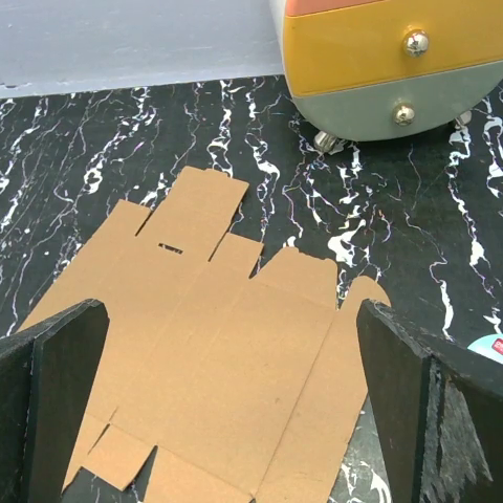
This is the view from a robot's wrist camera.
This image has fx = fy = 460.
> How far sideways must you move the gripper to be aligned with the cardboard located at (227, 390) (millimetres)?
12 mm left
